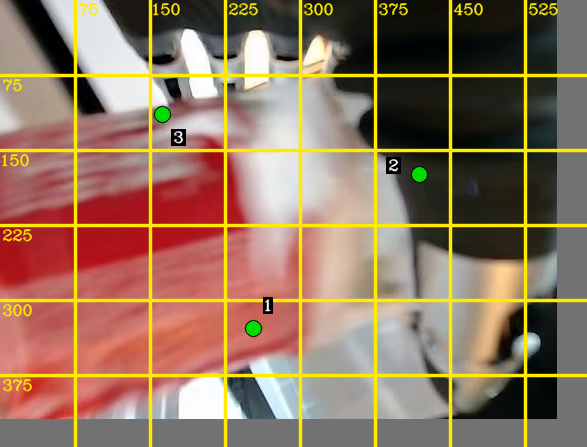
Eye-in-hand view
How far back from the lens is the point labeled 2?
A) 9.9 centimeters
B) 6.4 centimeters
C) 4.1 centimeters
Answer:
B
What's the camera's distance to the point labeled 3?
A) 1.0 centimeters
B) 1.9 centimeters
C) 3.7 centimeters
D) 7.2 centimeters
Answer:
D
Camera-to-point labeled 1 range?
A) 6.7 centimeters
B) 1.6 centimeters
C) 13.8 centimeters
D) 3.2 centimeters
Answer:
A
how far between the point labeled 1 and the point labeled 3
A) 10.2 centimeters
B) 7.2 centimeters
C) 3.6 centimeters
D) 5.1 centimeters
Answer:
D
